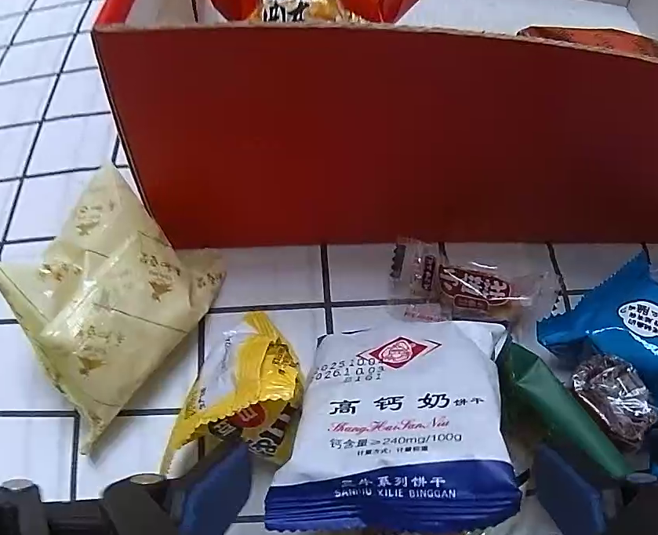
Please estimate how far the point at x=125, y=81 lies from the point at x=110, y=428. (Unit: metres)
0.117
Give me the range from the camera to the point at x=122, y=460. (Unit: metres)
0.188
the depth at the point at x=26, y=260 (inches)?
9.0
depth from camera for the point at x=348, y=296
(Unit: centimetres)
22.3
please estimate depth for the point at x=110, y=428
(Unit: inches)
7.6
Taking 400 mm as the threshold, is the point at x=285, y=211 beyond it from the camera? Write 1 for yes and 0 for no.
0
